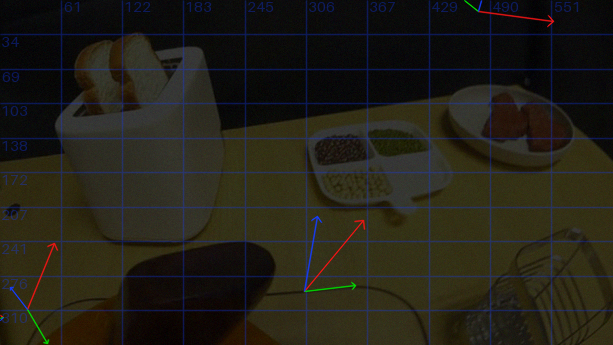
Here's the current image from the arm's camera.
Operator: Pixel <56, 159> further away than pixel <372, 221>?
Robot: Yes
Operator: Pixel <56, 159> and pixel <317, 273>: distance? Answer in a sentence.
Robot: My estimate is 46.7 centimeters.
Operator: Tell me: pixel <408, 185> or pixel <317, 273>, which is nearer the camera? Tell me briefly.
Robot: pixel <317, 273>
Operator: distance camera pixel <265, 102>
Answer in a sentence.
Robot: It's 64.2 centimeters away.
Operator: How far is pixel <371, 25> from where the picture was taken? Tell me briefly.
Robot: 61.4 centimeters.
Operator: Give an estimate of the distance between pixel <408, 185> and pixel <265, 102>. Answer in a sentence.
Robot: My estimate is 34.7 centimeters.
